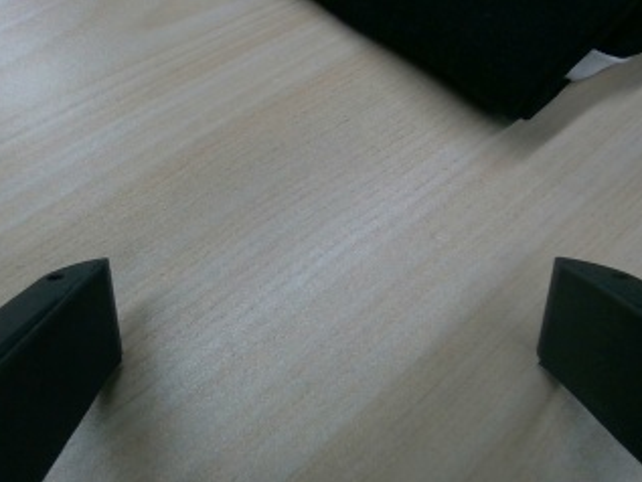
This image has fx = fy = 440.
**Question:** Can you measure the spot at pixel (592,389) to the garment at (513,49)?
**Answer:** 10 cm

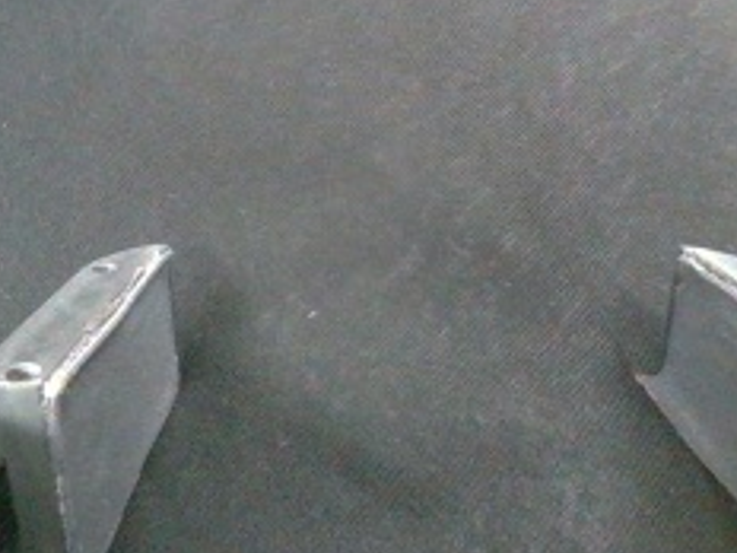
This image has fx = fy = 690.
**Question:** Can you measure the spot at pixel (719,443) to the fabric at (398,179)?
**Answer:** 8 cm

